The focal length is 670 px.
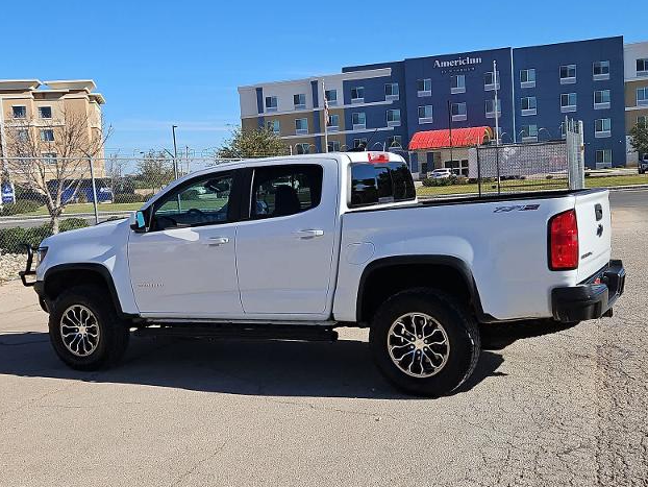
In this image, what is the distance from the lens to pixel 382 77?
77952 mm

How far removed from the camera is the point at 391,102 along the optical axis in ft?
256

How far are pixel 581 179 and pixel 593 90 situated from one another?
2287 inches

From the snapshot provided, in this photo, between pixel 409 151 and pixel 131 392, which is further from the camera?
pixel 409 151

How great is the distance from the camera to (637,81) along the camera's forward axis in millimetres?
72826

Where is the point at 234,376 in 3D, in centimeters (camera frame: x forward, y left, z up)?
(622, 82, -123)

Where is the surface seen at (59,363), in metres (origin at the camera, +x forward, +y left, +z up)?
(7.01, 2.75, -1.25)

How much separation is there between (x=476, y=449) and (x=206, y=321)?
2.85 m

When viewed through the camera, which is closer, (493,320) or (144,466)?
(144,466)

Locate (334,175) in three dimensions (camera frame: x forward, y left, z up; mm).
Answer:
(5700, -92, 572)

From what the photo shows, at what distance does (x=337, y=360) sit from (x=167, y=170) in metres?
13.4

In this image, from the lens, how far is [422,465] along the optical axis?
4.05m

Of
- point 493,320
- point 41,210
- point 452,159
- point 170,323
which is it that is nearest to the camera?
point 493,320

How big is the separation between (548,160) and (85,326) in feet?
45.4

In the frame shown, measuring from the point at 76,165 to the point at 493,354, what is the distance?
15273mm

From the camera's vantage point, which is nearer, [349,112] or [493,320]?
[493,320]

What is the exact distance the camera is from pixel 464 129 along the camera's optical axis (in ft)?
235

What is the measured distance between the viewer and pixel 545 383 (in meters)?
5.52

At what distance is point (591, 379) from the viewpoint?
552 cm

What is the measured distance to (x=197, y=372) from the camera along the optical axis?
644 cm

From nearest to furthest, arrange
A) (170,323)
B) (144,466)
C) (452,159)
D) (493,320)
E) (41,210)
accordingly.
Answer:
(144,466) → (493,320) → (170,323) → (41,210) → (452,159)

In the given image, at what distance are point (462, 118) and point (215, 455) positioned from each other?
72.9 metres

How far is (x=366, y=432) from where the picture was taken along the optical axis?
183 inches
